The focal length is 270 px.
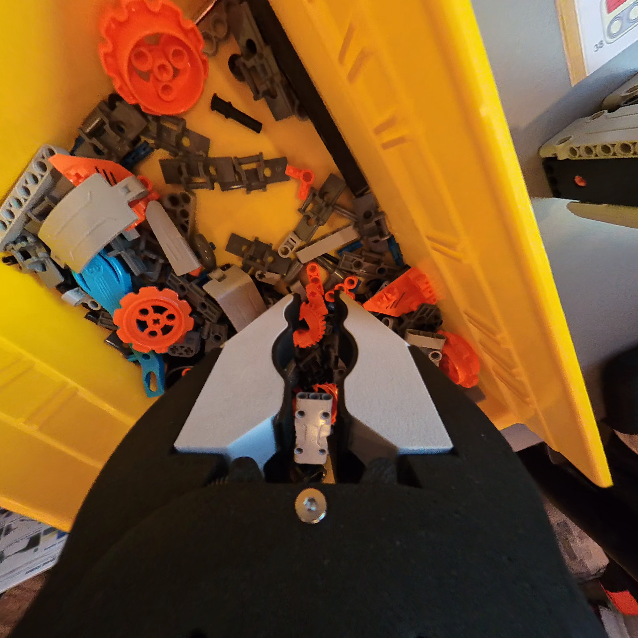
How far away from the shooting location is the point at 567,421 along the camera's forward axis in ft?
0.376

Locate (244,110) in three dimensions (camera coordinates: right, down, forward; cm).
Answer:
(-3.7, -10.2, 13.1)

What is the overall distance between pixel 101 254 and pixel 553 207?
0.264 m

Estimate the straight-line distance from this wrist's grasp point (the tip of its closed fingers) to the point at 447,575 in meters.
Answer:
0.125

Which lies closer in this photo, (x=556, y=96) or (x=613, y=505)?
(x=556, y=96)

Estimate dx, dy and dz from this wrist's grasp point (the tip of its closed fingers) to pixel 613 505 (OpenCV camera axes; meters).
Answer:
(0.511, 0.338, 0.310)

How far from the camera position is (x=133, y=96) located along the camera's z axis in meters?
0.112

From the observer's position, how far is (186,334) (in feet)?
0.550

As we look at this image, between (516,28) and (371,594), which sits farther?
(516,28)

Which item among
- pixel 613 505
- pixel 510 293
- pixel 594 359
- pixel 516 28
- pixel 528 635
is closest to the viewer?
pixel 528 635

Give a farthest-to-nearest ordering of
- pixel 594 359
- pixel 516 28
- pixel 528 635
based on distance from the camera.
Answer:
1. pixel 594 359
2. pixel 516 28
3. pixel 528 635

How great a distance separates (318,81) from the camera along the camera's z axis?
11.3 cm

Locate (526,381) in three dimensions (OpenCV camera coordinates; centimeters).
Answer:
(9.7, 2.9, 12.5)

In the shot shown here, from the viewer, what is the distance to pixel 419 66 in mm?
61

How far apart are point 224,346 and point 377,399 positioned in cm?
5.5

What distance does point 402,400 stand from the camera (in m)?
0.075

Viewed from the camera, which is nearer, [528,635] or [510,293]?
[528,635]

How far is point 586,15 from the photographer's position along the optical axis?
122 mm

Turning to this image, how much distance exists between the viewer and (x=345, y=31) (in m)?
0.075

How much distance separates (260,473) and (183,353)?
12.6 cm

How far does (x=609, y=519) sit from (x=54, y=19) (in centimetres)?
83.0

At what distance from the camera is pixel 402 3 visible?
5.5 cm

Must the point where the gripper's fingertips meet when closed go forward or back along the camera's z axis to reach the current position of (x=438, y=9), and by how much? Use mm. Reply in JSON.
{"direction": "back", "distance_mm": 104}

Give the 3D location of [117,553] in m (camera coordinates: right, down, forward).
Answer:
(-0.034, 0.039, 0.045)

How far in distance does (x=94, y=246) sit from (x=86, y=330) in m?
0.061

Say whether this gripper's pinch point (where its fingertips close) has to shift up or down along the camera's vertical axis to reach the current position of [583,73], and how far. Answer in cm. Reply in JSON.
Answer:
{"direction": "up", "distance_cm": 10.7}

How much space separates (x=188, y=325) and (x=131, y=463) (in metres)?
0.116
